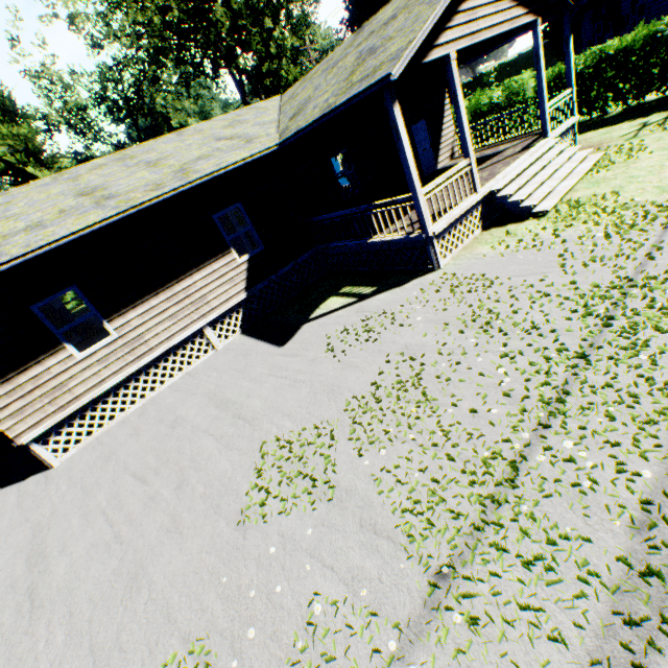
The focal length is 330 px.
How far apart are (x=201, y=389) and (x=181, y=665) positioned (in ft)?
19.4

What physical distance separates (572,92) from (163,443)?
17840mm

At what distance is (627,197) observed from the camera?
807 centimetres

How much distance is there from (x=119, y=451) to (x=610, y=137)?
750 inches

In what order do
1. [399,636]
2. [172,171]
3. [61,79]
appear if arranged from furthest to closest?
[61,79] → [172,171] → [399,636]

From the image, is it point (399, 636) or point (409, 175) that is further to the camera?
point (409, 175)

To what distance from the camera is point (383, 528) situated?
12.6ft

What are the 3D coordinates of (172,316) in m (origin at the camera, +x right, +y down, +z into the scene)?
(-4.67, -0.50, 9.67)

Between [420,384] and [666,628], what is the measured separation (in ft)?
11.6

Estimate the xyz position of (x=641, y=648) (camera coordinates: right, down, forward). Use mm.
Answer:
(2207, 2260, 2398)

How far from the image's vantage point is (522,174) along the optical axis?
10.4 metres

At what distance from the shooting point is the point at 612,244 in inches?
259

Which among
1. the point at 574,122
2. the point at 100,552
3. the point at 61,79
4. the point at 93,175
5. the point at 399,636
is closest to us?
the point at 399,636

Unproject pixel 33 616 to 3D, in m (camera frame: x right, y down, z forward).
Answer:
(-4.34, 4.09, 4.84)

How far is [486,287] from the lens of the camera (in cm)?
723

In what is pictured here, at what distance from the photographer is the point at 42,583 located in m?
5.30

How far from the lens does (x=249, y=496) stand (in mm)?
5051

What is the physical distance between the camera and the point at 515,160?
11398 millimetres

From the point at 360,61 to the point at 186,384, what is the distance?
31.9 feet

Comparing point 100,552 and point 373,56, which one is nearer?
point 100,552

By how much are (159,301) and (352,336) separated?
565 cm

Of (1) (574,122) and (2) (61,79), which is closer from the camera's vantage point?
(1) (574,122)

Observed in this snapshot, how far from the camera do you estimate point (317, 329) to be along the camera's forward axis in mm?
8977
